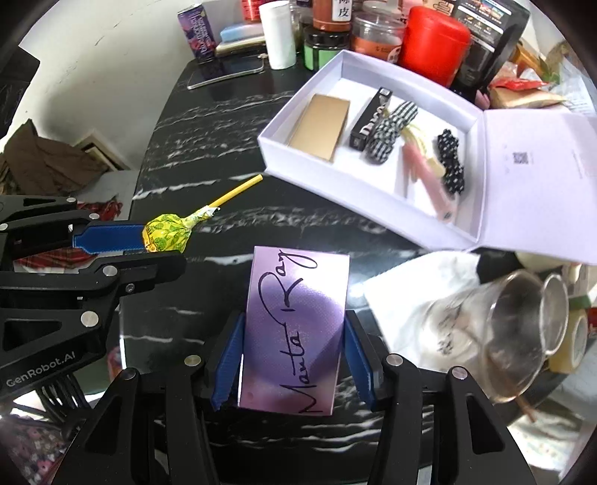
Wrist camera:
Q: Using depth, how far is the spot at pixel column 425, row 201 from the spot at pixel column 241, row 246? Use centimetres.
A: 20.4 centimeters.
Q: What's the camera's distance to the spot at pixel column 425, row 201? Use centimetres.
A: 21.9 centimeters.
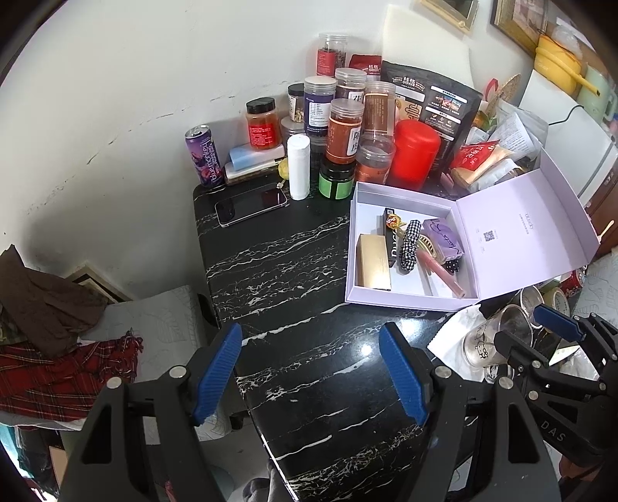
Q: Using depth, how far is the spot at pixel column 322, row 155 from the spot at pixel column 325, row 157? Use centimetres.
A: 1.8 centimeters.
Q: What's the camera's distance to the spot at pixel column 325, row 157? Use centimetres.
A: 42.9 centimeters.
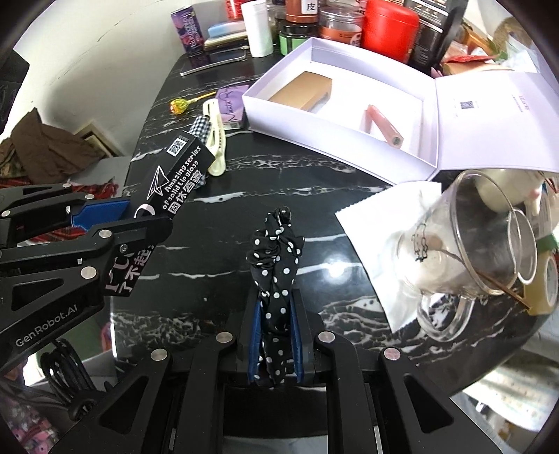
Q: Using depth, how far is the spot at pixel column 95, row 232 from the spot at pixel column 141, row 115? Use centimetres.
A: 76.5 centimeters.
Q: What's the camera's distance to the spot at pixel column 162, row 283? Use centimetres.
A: 20.8 centimeters.
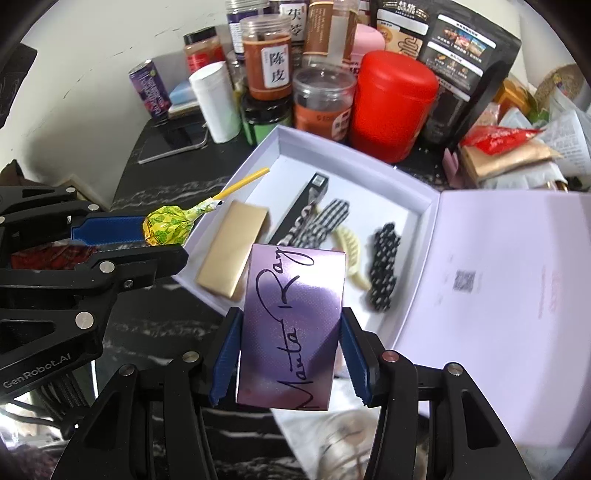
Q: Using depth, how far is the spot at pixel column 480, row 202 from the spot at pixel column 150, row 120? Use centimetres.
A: 61.6 centimeters.
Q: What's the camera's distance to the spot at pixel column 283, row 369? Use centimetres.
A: 10.1 centimeters.
